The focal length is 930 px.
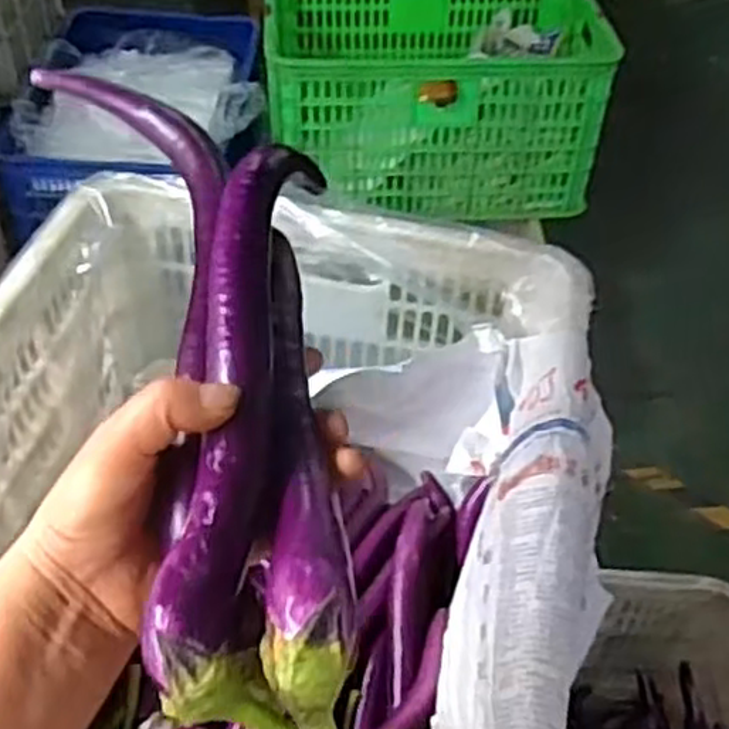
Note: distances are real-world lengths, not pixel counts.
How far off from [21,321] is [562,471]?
0.402m

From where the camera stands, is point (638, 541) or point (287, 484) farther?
point (638, 541)

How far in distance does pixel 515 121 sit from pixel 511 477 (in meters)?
1.145

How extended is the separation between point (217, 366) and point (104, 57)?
171.6 cm

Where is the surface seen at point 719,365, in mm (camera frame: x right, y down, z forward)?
(829, 2, 2179)

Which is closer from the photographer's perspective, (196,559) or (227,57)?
(196,559)

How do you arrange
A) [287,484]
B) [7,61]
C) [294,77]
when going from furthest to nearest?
[7,61]
[294,77]
[287,484]

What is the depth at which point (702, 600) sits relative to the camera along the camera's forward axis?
3.945ft

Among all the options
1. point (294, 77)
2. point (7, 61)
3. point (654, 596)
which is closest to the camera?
point (654, 596)

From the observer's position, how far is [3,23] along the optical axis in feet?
5.668

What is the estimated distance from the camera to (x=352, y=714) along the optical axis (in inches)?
28.35

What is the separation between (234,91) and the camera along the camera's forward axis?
5.845ft

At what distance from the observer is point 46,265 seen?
27.95 inches

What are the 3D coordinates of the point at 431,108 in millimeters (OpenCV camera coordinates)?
(116, -440, 1623)

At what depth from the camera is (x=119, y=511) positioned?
0.333 metres

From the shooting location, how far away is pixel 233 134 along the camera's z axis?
173.5 cm

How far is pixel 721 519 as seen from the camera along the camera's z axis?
1657 millimetres

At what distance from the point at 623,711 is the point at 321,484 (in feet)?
3.587

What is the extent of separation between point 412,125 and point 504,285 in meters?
0.967

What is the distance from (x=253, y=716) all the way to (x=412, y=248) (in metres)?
0.521

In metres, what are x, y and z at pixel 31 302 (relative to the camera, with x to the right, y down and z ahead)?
(-0.247, -0.046, 0.693)

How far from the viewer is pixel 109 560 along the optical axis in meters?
0.333
